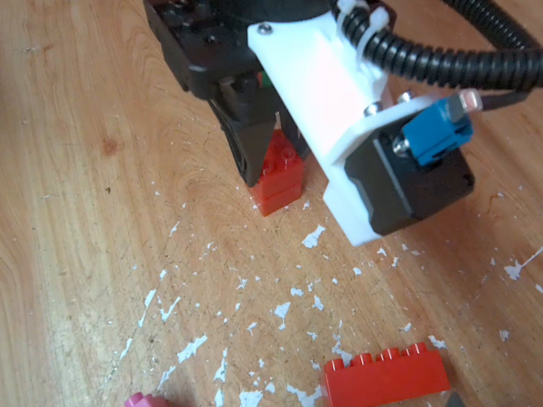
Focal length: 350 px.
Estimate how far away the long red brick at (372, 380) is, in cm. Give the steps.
Real span: about 6.4 cm
Edges: (326, 389), (444, 366)
Apparent span = sqrt((444 - 326)^2 + (389 - 366)^2) = 120 px
Depth = focal length * real span / apparent span = 350 * 6.4 / 120 = 18.7 cm
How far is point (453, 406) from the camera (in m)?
0.096
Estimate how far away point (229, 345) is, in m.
0.220
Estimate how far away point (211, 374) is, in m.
0.212
